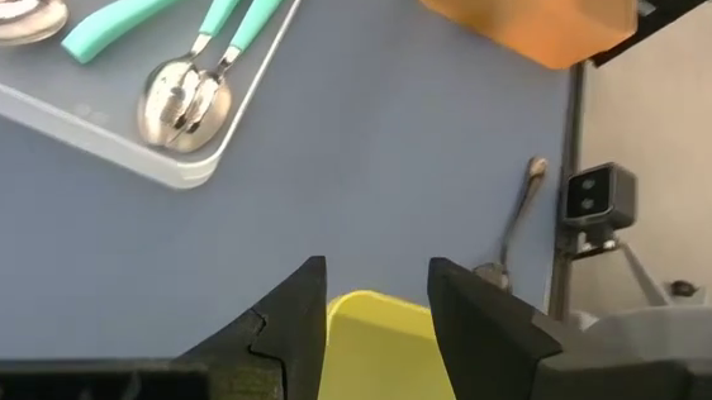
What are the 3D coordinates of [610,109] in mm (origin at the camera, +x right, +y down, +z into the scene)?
(1049, -375, 1719)

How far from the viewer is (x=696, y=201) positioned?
5.769ft

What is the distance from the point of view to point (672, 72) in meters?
1.95

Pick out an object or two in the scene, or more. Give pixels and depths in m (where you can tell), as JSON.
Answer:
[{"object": "clear bin", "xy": [88, 117]}, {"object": "yellow bin", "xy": [384, 352], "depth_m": 0.271}]

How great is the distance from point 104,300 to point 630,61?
7.319ft

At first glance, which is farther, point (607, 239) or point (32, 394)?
point (607, 239)

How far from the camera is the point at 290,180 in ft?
0.93

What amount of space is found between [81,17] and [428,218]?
27.4cm

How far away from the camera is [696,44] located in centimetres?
207.9

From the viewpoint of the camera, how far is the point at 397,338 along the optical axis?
276mm

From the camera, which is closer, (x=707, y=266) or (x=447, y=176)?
(x=447, y=176)

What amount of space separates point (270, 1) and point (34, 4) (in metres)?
0.15

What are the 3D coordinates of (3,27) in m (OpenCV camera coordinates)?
(-0.202, -0.099, 0.227)

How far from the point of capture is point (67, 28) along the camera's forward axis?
0.25 m

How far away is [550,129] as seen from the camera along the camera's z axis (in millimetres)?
382

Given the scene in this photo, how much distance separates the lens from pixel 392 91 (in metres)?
0.33

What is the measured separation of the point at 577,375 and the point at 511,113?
0.35 meters

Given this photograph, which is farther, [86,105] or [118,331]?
[86,105]
